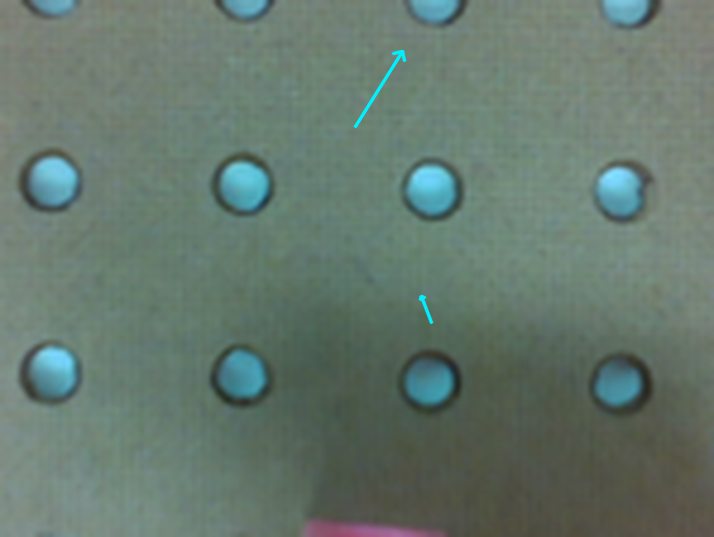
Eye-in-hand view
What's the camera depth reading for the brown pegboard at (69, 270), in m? 0.188 metres
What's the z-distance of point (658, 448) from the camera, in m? 0.189 metres
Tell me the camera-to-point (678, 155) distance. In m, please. 0.189 metres
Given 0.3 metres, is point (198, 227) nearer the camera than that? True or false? true
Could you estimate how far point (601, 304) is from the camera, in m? 0.189 metres
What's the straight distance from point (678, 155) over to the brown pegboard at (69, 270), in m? 0.079 metres
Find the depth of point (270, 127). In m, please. 0.189 metres
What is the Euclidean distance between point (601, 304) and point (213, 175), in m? 0.052 metres
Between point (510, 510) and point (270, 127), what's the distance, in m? 0.058 metres
